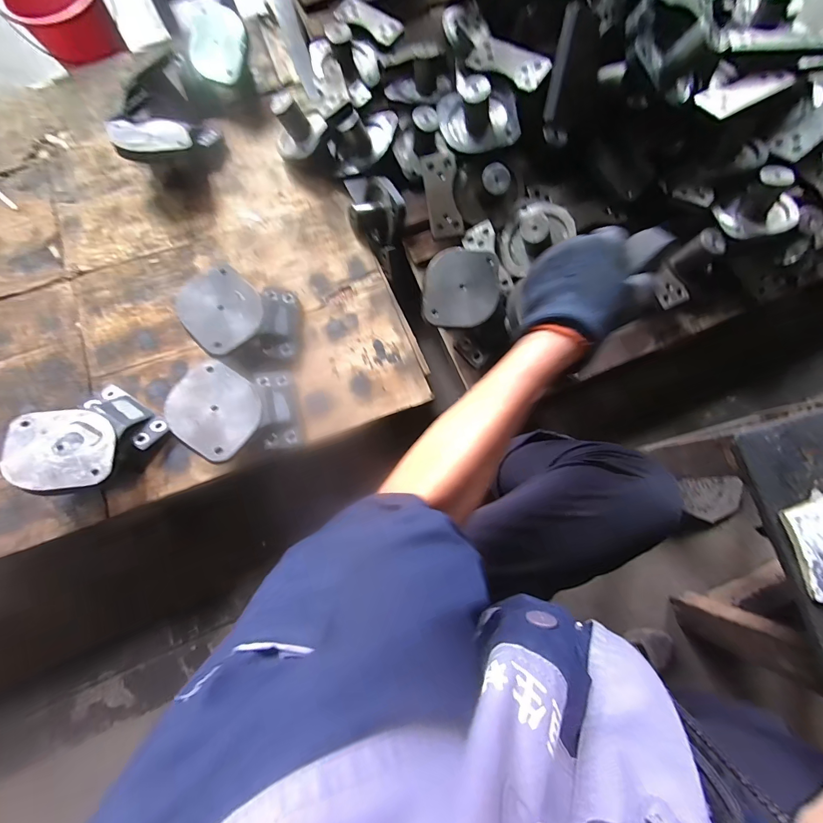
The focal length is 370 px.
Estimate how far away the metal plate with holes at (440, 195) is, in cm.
71.4
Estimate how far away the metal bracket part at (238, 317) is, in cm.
68.3
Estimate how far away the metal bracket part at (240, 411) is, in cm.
63.3
